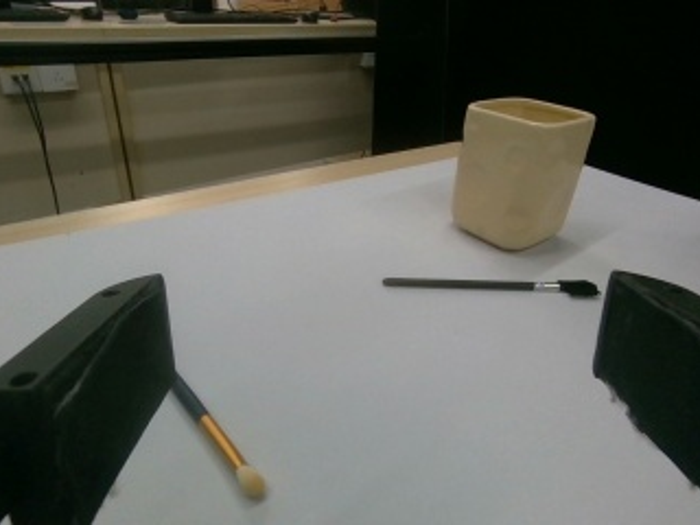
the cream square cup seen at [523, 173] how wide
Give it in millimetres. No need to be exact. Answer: From the image, the width of the cream square cup seen at [523, 173] is estimated at 98 millimetres.
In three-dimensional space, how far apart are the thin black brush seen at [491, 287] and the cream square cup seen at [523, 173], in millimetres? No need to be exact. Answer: Going straight from the thin black brush seen at [491, 287] to the cream square cup seen at [523, 173] covers 92 millimetres.
